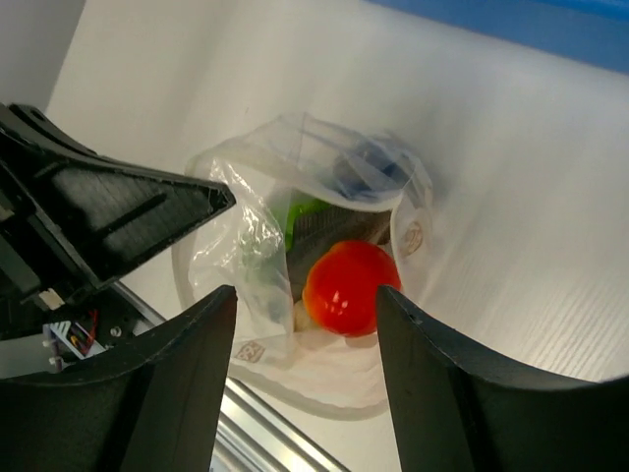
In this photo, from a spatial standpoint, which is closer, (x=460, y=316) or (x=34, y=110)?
(x=34, y=110)

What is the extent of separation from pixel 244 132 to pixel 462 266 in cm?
27.6

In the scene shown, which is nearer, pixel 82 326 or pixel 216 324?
pixel 216 324

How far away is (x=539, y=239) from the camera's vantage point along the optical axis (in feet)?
1.046

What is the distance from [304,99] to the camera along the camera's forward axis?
41.1cm

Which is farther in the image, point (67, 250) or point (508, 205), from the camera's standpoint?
point (508, 205)

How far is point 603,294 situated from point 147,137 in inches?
20.47

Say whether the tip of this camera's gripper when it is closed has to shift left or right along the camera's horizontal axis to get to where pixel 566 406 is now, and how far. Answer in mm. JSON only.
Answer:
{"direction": "right", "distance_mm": 33}

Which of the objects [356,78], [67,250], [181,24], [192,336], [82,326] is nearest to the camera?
[192,336]

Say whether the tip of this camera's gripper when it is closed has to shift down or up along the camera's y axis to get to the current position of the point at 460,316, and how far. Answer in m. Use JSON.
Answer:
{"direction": "down", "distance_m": 0.048}

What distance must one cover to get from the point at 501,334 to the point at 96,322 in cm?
49.3

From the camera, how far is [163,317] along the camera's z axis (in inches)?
18.96

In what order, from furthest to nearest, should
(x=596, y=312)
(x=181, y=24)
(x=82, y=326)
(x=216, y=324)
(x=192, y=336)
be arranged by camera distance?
(x=82, y=326) → (x=181, y=24) → (x=596, y=312) → (x=216, y=324) → (x=192, y=336)

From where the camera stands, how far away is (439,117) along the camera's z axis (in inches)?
13.96

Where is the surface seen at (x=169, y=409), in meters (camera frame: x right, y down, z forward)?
(-0.029, 0.035, 0.078)

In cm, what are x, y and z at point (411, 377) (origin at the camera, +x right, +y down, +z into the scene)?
(2.5, 3.5, 9.7)

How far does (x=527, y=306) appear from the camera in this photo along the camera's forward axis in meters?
0.320

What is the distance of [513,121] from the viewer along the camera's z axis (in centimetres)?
33.0

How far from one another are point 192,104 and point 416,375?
464mm

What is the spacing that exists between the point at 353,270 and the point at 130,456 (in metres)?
0.233

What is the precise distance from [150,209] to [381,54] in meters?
0.289

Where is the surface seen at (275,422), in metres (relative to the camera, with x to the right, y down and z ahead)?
(-0.042, 0.197, 0.412)

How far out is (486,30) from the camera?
334 mm

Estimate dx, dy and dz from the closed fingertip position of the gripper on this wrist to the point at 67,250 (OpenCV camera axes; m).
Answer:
(-0.117, -0.015, 0.038)

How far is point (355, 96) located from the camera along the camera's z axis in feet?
1.273

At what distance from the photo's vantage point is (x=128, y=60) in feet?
1.709

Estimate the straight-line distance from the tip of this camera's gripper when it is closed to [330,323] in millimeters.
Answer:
149
